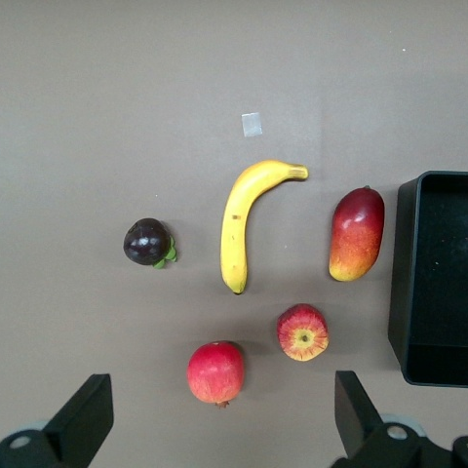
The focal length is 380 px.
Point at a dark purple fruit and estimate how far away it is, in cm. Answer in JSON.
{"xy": [147, 242], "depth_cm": 47.7}
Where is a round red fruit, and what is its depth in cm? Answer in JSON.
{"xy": [215, 371], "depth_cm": 47.9}
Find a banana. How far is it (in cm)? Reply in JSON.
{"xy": [240, 219], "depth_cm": 48.2}
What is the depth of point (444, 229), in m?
0.50
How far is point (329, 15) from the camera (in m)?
0.48
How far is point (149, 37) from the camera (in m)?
0.50
